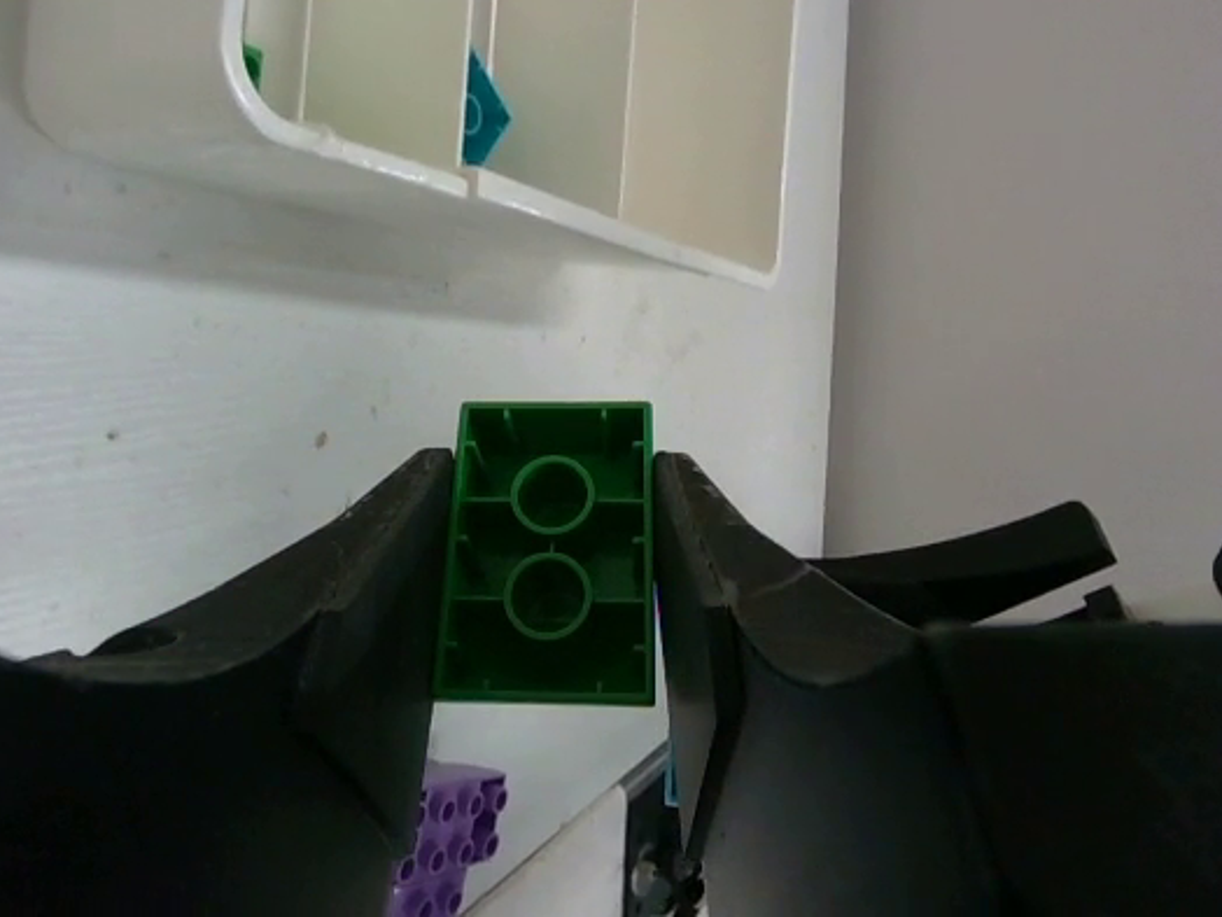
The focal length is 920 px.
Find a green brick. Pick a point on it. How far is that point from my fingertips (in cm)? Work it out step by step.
Where the fingertips would meet: at (566, 469), depth ≈ 14.9 cm
Green brick: at (546, 603), depth ≈ 13.4 cm
Forward = object depth − fingertip depth = 13.4 − 14.9 = -1.5 cm
Right of the fingertips ≈ -0.2 cm
Down from the fingertips ≈ 1.8 cm
Straight-line distance = √(forward² + right² + down²) = √((-1.5)² + (-0.2)² + 1.8²) = 2.4 cm
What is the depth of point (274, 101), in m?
0.262
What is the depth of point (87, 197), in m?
0.222
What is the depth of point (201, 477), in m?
0.256
